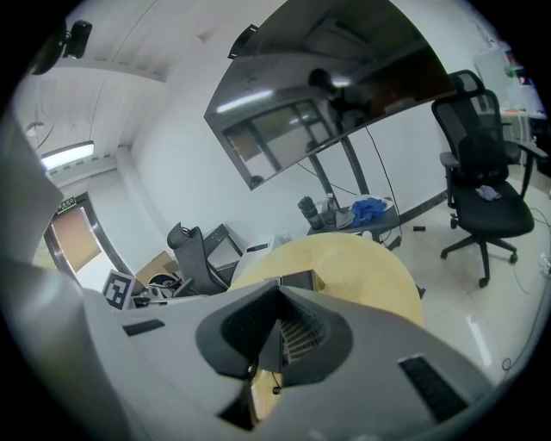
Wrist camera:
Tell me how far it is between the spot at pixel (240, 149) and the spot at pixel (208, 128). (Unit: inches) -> approximately 23.7 in
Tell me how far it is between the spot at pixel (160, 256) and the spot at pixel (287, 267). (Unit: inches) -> approximately 84.8 in
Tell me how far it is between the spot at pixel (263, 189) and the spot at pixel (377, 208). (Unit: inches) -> approximately 34.7 in
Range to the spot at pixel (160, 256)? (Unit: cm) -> approximately 153.2 cm
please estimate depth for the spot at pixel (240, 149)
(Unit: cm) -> approximately 74.6 cm
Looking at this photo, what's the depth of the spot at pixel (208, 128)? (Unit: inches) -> approximately 38.1 in
